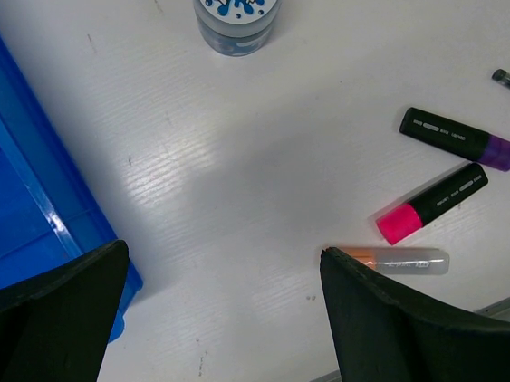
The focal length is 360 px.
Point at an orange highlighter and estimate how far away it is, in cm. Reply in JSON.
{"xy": [390, 262], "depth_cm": 32.6}
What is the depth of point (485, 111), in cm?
31.9
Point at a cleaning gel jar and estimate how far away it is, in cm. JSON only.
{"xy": [235, 18], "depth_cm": 23.5}
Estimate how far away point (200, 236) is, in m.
0.33
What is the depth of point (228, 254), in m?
0.33
